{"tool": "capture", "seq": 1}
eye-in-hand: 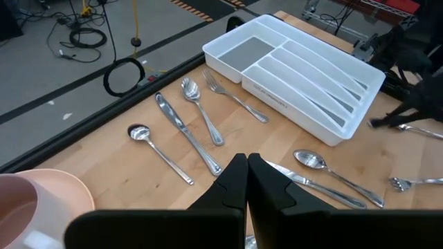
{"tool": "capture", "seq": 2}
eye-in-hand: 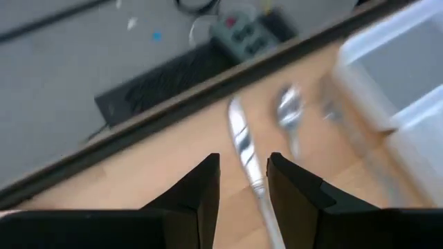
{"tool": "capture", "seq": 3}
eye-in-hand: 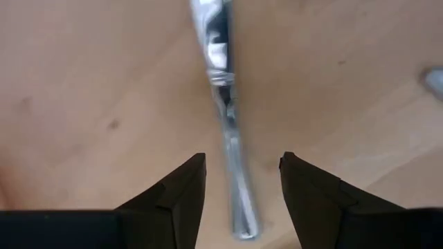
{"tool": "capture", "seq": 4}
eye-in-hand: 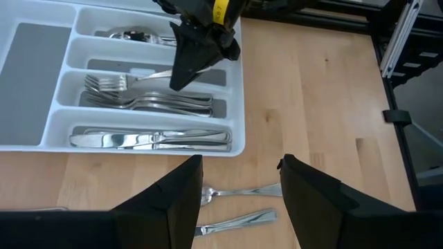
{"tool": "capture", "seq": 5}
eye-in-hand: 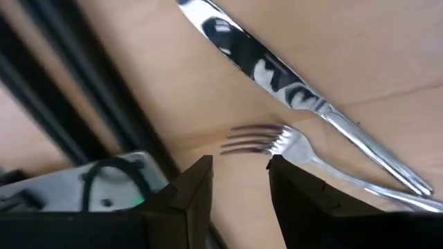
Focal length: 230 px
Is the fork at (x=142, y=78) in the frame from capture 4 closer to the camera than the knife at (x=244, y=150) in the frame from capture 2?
No
